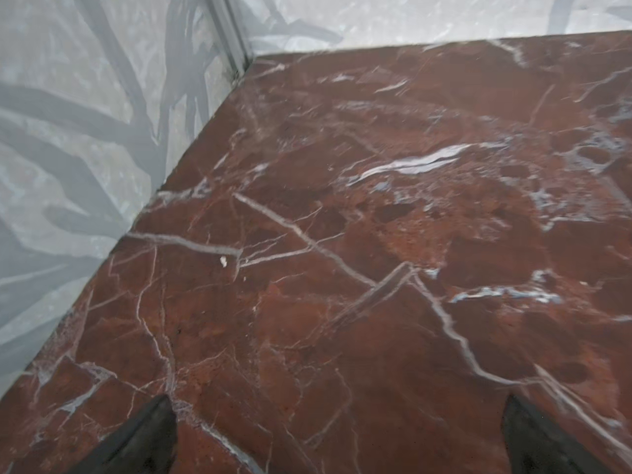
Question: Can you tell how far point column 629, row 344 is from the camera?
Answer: 14.7cm.

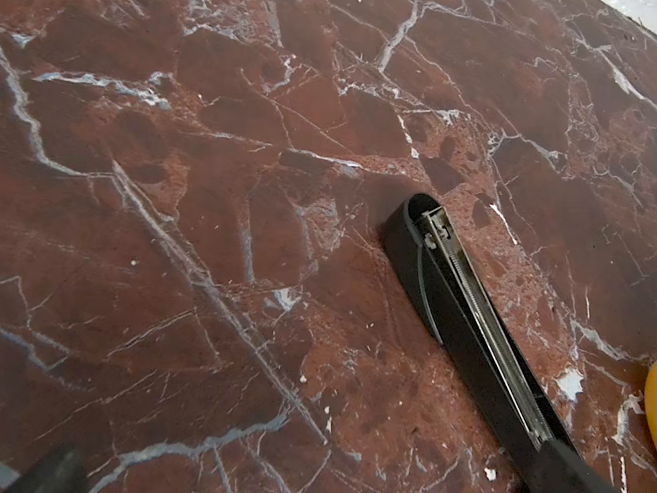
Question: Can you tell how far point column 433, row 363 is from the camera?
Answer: 22.8cm.

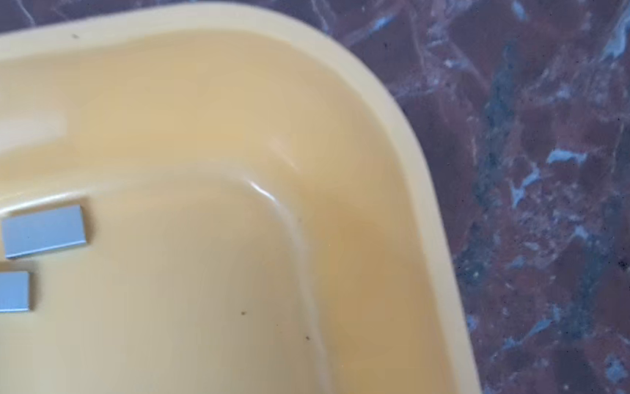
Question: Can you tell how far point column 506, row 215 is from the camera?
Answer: 20.2cm.

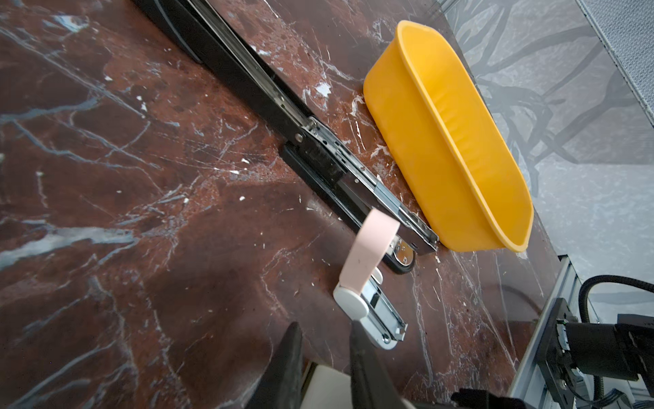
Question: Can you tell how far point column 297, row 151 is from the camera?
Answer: 17.2cm.

